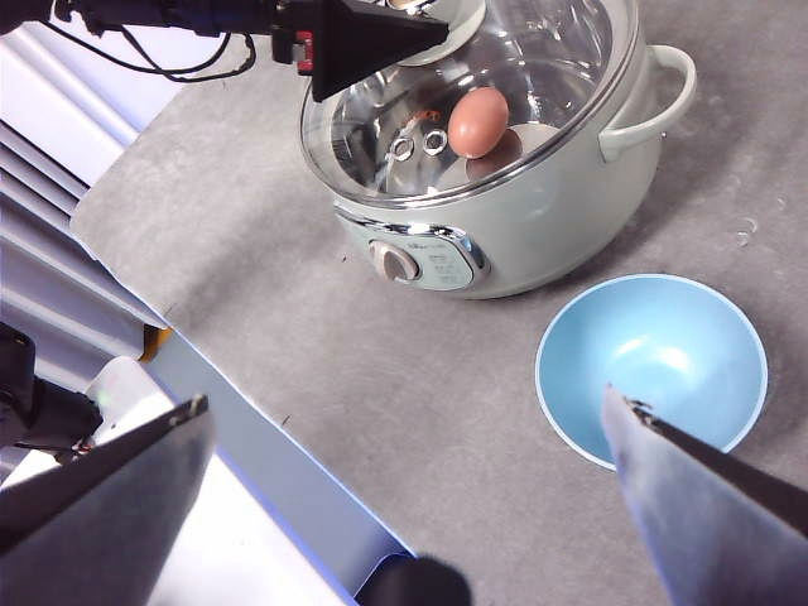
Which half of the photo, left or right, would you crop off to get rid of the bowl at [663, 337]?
Right.

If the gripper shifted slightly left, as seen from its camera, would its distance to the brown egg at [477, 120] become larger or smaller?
Larger.

